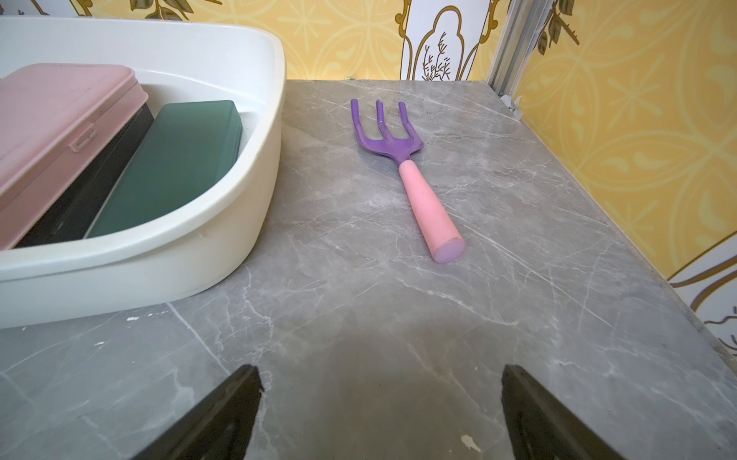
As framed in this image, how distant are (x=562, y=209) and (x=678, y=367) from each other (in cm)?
13.5

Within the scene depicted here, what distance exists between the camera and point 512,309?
187 millimetres

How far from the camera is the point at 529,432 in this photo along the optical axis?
3.13 inches

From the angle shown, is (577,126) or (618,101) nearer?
(618,101)

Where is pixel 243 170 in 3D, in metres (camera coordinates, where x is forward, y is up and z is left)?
(0.134, 0.029, 0.067)

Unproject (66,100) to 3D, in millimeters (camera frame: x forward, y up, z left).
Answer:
(201, 95, 239)

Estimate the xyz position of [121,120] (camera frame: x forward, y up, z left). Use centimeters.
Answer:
(23.1, 9.3, 22.6)

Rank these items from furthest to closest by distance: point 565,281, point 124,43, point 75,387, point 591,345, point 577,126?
point 577,126 > point 124,43 > point 565,281 > point 591,345 > point 75,387

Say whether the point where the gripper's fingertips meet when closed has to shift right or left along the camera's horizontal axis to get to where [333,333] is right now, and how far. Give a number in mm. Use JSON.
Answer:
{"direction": "left", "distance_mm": 27}

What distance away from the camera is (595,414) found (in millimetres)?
151

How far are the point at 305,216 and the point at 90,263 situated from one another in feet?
0.451

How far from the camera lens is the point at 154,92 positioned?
11.42 inches

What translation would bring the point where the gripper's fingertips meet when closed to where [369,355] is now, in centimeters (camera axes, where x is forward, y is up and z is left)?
(6.7, -2.2, 0.3)

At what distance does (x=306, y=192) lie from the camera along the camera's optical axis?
0.243 m

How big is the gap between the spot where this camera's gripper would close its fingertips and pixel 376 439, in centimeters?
6.7

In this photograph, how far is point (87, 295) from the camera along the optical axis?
13.2 cm

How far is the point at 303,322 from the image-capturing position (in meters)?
0.170

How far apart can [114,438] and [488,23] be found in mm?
597

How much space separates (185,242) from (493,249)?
21.3cm

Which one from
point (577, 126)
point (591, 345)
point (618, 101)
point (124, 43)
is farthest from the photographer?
point (577, 126)

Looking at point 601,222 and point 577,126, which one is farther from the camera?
point 577,126

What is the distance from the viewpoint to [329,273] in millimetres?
193

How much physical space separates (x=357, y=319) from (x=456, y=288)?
0.077 meters

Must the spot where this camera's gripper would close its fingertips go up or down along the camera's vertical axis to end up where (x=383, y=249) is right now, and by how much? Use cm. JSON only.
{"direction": "up", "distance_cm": 3.7}

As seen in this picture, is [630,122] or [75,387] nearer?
[75,387]

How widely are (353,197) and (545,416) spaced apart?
20.0cm

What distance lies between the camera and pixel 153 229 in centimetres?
10.6
